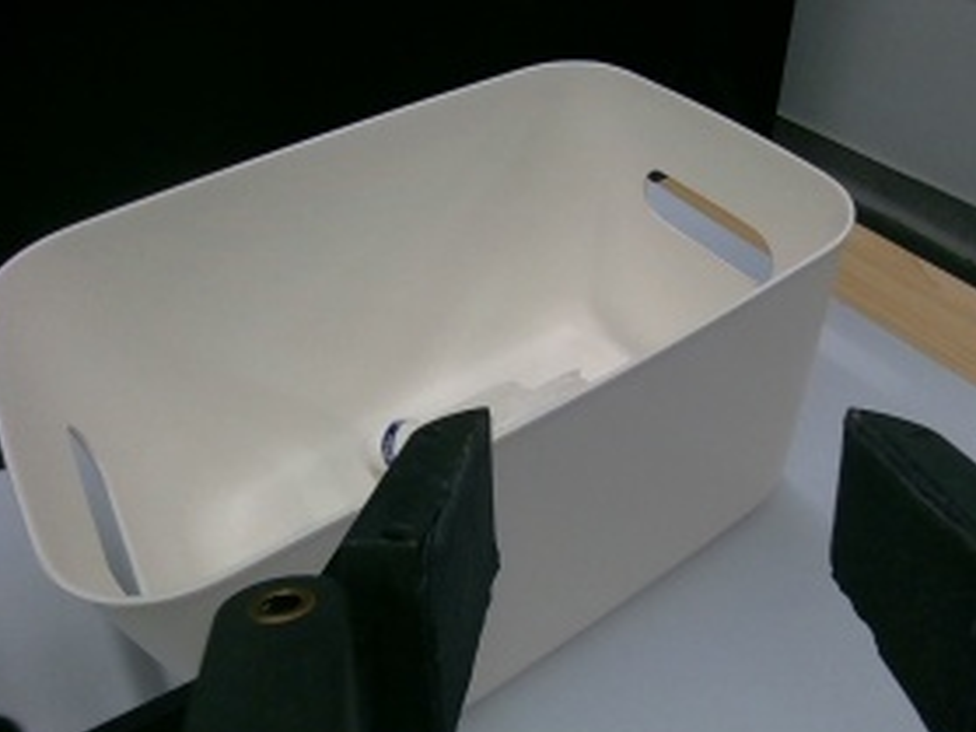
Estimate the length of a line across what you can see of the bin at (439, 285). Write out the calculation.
Real size ≈ 23.2 cm
Edge pixels: (33, 539), (833, 272)
Apparent size = √((833 − 33)² + (539 − 272)²) = 843 px
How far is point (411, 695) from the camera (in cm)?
7.2
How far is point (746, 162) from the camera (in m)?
0.294
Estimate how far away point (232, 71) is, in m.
0.791
